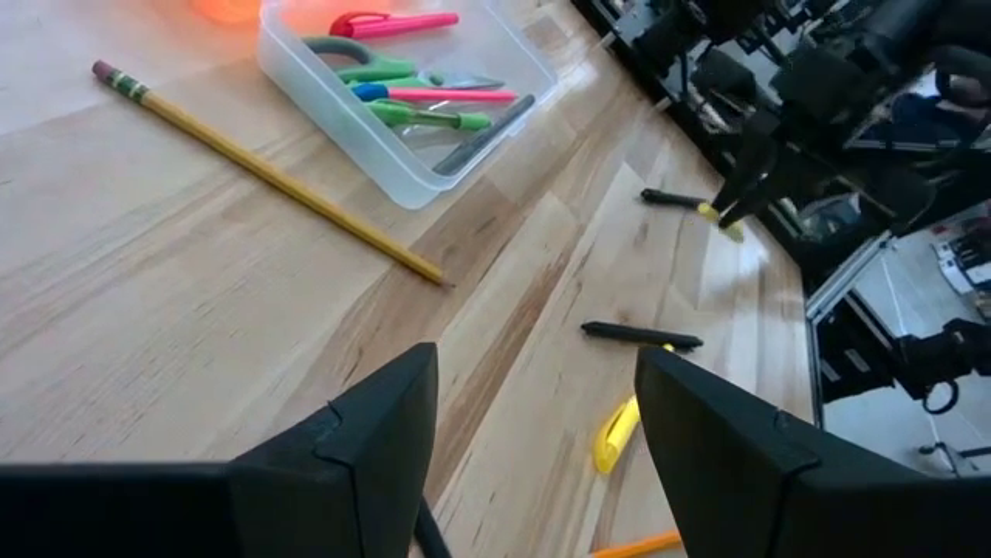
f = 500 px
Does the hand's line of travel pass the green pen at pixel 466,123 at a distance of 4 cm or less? no
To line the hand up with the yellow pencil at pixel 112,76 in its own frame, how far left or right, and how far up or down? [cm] 17.9 cm to the left, 6.6 cm up
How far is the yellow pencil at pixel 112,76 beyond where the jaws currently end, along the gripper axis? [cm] approximately 13.6 cm
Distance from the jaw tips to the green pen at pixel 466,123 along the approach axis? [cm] approximately 26.4 cm
